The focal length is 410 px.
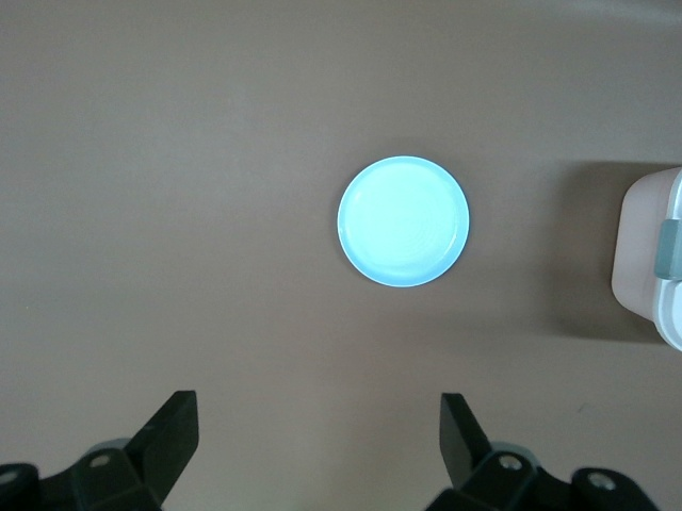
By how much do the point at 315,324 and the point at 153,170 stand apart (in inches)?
13.27

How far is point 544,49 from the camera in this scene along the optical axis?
0.568m

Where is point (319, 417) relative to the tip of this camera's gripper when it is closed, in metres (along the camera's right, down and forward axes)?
(-0.030, 0.188, 0.489)

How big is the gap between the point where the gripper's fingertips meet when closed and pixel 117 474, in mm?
79

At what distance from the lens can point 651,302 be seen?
478 mm

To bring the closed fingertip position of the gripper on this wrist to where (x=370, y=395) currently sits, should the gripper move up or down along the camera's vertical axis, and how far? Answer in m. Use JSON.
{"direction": "down", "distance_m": 0.149}

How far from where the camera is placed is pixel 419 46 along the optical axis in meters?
0.576

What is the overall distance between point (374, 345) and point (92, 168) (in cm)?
50.8

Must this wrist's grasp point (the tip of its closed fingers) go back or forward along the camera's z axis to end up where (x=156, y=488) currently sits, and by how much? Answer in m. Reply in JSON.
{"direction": "back", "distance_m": 0.037}

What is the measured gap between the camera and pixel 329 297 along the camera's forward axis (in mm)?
628

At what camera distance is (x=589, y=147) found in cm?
58.1

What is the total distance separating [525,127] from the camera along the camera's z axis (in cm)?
58.2

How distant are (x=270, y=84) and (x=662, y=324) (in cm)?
58.3

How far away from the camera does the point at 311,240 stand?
0.619 metres

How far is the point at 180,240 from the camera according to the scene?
63.0 centimetres

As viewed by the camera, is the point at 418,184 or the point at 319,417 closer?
the point at 418,184

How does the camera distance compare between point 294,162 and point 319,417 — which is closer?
point 294,162

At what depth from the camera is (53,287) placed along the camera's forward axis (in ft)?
2.135

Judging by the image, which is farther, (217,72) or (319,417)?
(319,417)

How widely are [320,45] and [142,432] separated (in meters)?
0.586

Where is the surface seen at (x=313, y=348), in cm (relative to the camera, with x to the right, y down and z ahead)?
(-4.7, 13.7, 64.0)

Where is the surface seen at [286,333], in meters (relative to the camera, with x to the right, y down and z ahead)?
(-0.090, 0.114, 0.639)

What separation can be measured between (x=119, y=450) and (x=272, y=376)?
556mm

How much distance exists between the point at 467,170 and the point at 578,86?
0.189 m

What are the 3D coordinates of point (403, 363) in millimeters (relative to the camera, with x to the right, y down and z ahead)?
(91, 159, 635)
